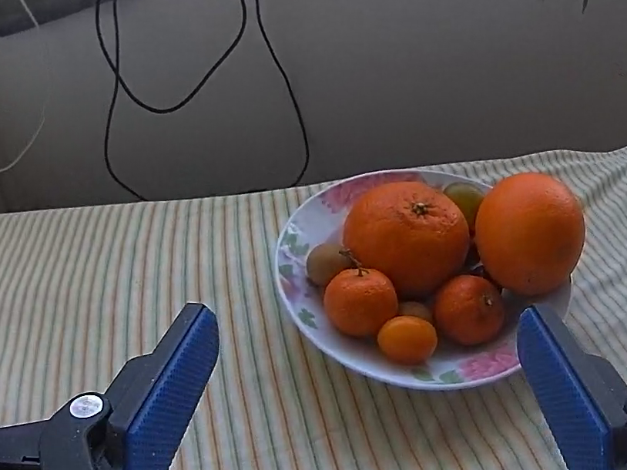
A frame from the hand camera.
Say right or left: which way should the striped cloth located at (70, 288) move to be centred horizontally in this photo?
right
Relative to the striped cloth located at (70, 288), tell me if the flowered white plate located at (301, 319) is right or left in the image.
right
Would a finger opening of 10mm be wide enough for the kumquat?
no
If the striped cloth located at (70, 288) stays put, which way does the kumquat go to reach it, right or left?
left
